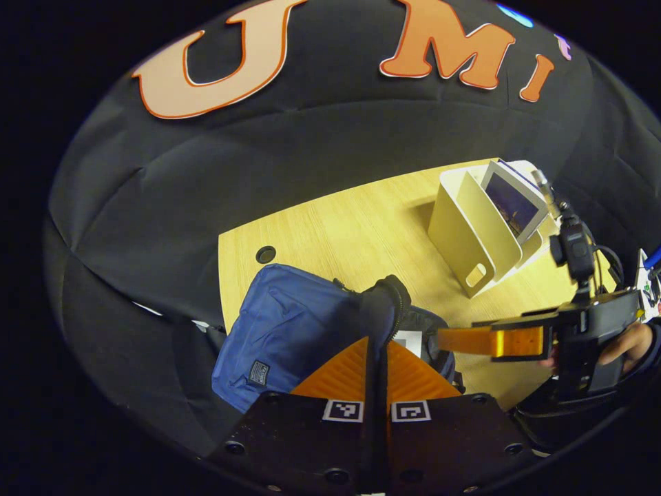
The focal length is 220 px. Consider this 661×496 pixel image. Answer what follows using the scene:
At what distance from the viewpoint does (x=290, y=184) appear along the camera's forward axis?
55.9 centimetres

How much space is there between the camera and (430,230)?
500 millimetres

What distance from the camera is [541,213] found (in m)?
0.26

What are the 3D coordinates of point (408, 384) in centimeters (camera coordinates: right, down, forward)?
(3.3, 7.3, 8.0)

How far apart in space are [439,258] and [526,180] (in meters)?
0.29

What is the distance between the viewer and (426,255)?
495 millimetres

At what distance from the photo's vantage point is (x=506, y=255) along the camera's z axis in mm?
349

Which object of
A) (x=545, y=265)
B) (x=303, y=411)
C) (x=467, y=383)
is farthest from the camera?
(x=545, y=265)

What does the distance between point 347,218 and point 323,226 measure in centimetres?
7.1

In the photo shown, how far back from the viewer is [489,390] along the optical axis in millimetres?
276

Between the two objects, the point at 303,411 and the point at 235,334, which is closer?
the point at 303,411

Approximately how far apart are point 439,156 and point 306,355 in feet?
2.38

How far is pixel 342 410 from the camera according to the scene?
6.3 centimetres

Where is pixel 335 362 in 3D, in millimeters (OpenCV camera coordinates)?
(0, 72, 108)

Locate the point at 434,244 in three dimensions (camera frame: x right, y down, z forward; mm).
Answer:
(259, -12, 508)

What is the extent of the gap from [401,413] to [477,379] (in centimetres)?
43.4

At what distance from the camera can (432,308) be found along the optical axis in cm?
41.9

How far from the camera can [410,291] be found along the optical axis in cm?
45.2

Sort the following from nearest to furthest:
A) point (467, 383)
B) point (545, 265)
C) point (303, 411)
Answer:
point (303, 411) → point (467, 383) → point (545, 265)

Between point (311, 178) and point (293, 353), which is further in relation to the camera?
point (311, 178)

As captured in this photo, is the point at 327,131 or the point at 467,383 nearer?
the point at 467,383

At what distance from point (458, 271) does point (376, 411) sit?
1.491 feet

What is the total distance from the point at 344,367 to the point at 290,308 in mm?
296
